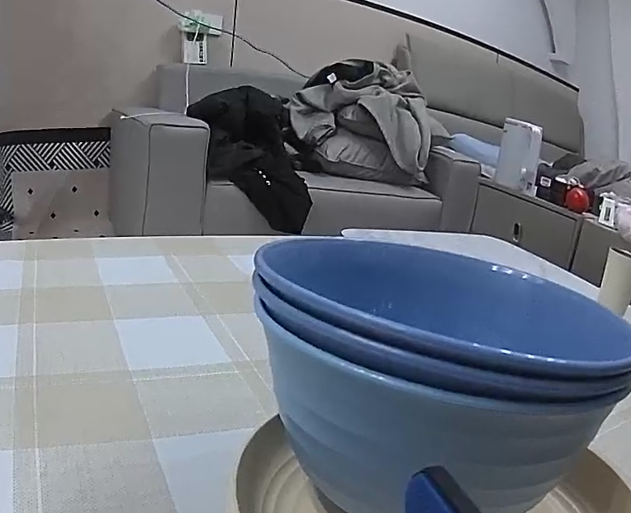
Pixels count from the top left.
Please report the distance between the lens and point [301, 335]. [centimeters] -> 17.4
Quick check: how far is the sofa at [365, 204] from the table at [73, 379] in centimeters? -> 202.2
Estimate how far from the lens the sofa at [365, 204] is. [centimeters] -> 228.8
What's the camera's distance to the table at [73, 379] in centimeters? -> 33.4
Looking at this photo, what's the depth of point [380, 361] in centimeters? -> 15.3
